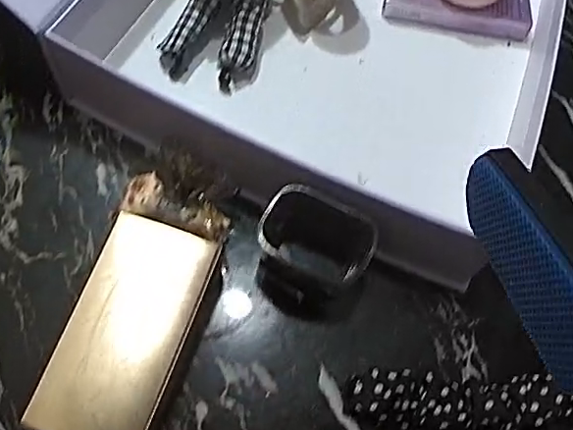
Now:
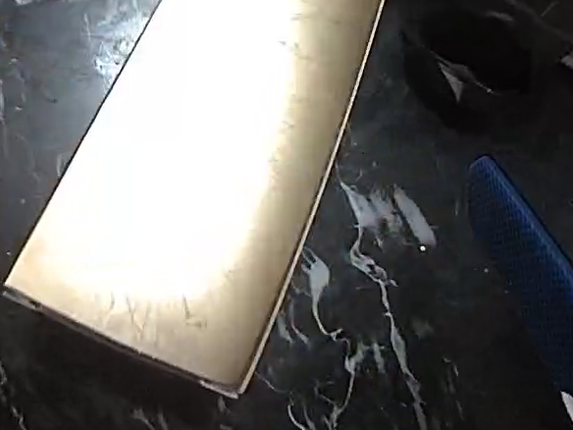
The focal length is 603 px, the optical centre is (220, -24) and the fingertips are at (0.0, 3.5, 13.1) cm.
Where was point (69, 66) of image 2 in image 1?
[57, 298]
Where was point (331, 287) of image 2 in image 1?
[209, 415]
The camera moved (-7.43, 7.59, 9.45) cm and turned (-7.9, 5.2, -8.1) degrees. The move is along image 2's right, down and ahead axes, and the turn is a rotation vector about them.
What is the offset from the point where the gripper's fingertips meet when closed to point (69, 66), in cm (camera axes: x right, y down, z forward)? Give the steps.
Match in image 1: (57, 298)
Lens distortion: too large to triangulate
Estimated depth ≈ 15.3 cm
Right of the camera ≈ -4.0 cm
Down from the camera ≈ 2.4 cm
Offset = (right, down, depth) - fingertips = (-4.0, 2.4, 15.3) - (0.0, 3.5, 13.1) = (-4.0, -1.1, 2.2) cm
Would closing now pinch that exact spot? no
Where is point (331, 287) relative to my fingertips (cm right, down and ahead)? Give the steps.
Match in image 1: (209, 415)
Lens distortion: too large to triangulate
Estimated depth ≈ 12.9 cm
Right of the camera ≈ 2.6 cm
Down from the camera ≈ 7.4 cm
Offset = (right, down, depth) - fingertips = (2.6, 7.4, 12.9) - (0.0, 3.5, 13.1) = (2.6, 3.9, -0.2) cm
Would closing now pinch that exact spot? no
